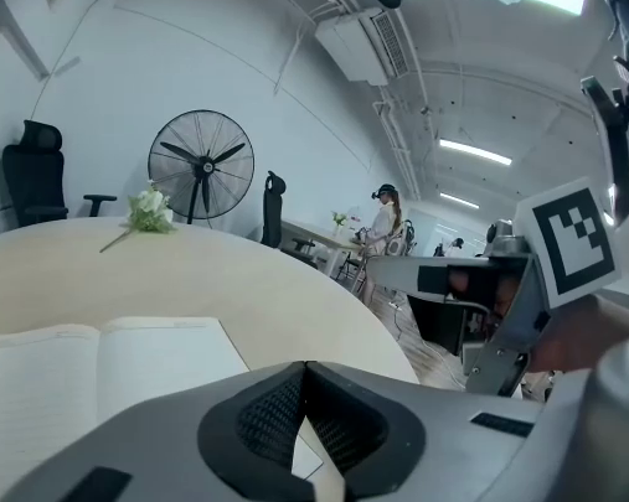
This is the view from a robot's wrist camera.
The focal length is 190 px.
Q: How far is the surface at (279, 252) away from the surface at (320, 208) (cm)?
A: 242.5
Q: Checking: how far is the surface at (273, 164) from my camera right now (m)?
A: 2.057
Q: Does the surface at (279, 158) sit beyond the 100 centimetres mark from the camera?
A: yes
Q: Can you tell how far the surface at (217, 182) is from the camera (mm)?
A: 1327
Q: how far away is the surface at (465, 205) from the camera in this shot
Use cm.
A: 506.6
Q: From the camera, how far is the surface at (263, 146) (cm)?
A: 186.6
